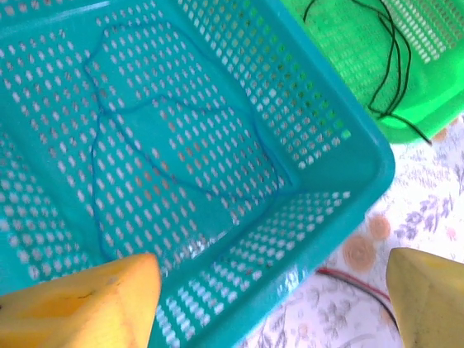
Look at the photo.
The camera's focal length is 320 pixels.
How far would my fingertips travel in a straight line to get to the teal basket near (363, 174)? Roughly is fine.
~189 mm.

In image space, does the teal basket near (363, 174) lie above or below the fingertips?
Above.

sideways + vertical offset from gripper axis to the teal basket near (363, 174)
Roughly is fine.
Right: 77 mm; down: 62 mm.

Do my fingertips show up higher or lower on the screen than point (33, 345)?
Higher.

